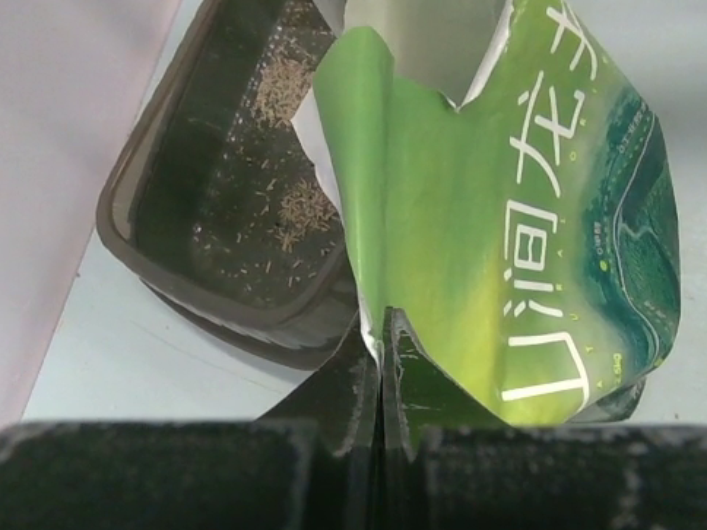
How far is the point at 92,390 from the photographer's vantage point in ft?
1.84

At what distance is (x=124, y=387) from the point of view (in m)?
0.54

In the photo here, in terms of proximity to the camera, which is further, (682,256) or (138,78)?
(138,78)

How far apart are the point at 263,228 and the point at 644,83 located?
1.046ft

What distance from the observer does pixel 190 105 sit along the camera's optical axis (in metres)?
0.48

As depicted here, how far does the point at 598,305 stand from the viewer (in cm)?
23.1

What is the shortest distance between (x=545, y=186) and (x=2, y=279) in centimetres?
52.8

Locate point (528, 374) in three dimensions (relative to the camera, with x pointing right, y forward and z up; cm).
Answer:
(6.1, 19.6, -3.8)

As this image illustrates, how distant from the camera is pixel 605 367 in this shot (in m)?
0.22

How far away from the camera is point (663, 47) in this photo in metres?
0.38

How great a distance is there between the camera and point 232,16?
18.67 inches

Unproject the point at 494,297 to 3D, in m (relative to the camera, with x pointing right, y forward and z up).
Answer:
(0.046, 0.184, -0.010)

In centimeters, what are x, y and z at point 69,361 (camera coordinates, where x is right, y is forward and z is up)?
(-27.9, 58.1, -9.4)

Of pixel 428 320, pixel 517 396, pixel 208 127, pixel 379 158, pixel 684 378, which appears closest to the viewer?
pixel 379 158

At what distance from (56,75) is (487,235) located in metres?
0.50

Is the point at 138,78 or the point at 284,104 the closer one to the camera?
the point at 284,104

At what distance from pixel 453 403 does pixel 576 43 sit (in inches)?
6.83

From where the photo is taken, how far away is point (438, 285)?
16.3 cm

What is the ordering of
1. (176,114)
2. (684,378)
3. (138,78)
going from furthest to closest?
1. (138,78)
2. (176,114)
3. (684,378)

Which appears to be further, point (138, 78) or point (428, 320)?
point (138, 78)

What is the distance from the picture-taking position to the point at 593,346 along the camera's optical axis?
0.22 metres

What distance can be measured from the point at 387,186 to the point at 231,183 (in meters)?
0.40

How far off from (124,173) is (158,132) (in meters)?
0.04
